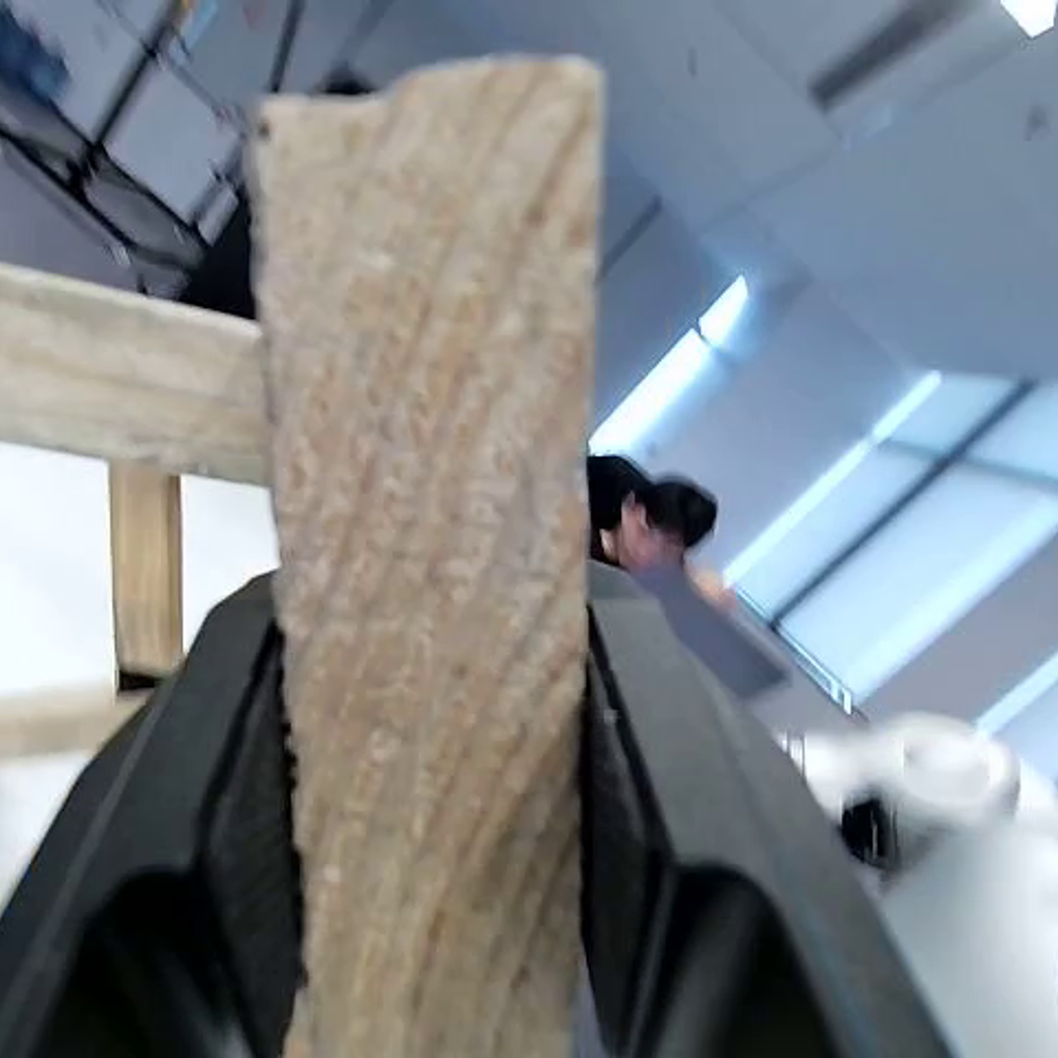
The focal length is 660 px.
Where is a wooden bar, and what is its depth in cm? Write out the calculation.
Pixel: (7, 355)
Endpoints: (8, 441), (38, 272)
Size in the image = sqrt((38 - 8)^2 + (441 - 272)^2) = 172 px
Physical size ≈ 2.0 cm
Distance = focal length * physical size / size in the image = 660 * 2.0 / 172 = 7.7 cm
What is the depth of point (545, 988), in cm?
6.8
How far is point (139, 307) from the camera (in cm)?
7.9
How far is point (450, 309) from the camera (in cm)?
6.6
